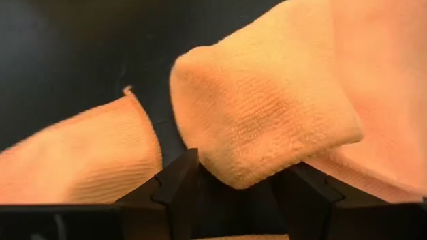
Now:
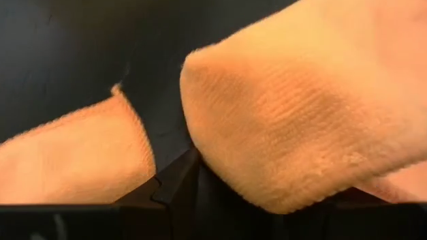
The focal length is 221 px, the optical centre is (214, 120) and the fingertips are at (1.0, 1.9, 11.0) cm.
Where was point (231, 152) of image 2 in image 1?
[209, 139]
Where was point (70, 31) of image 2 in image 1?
[69, 36]
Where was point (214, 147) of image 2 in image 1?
[196, 136]
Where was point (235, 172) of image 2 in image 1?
[211, 156]
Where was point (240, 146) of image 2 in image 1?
[215, 135]
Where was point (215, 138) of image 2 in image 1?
[197, 128]
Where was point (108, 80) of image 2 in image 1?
[107, 80]
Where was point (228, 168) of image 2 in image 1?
[206, 152]
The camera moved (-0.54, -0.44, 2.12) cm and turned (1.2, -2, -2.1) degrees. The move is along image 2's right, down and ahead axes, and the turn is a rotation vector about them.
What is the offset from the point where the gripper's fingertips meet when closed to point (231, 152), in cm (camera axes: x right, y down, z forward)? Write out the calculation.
In image 1: (209, 139)
Lens distortion: small
With the camera's turn undone = (209, 139) rotated by (-1.2, 2, 2.1) degrees = (216, 144)
Parallax in x = 216 − 231 = -15 px
Pixels from centre = 216 − 214 = 2 px
Depth = (focal length × move right − pixels from centre × move ahead) ÷ parallax = (221 × (-0.54) − 2 × 2.12) ÷ (-15) = (-119.34 − 4.24) ÷ (-15) = -123.58 ÷ (-15) = 8.2 cm
Right of the camera = (x − centre x) × depth ÷ focal length = (231 − 214) × 8.2 ÷ 221 = 0.6 cm
Down from the camera = (y − centre y) × depth ÷ focal length = (152 − 120) × 8.2 ÷ 221 = 1.2 cm
From the fingertips = (right, down, depth) − fingertips = (0.6, 1.2, 8.2) − (1.0, 1.9, 11.0) = (-0.4, -0.7, -2.8) cm
Is that point where the fingertips would close? maybe
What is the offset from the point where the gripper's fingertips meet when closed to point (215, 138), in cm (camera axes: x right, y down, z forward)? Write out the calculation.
In image 1: (197, 128)
Lens distortion: small
With the camera's turn undone = (197, 128) rotated by (-1.2, 2, 2.1) degrees = (204, 132)
Parallax in x = 204 − 215 = -11 px
Pixels from centre = 204 − 214 = -10 px
Depth = (focal length × move right − pixels from centre × move ahead) ÷ parallax = (221 × (-0.54) − (-10) × 2.12) ÷ (-11) = (-119.34 − (-21.2)) ÷ (-11) = -98.14 ÷ (-11) = 8.9 cm
Right of the camera = (x − centre x) × depth ÷ focal length = (215 − 214) × 8.9 ÷ 221 = 0.0 cm
Down from the camera = (y − centre y) × depth ÷ focal length = (138 − 120) × 8.9 ÷ 221 = 0.7 cm
From the fingertips = (right, down, depth) − fingertips = (0.0, 0.7, 8.9) − (1.0, 1.9, 11.0) = (-1.0, -1.2, -2.1) cm
Is that point where the fingertips would close? no
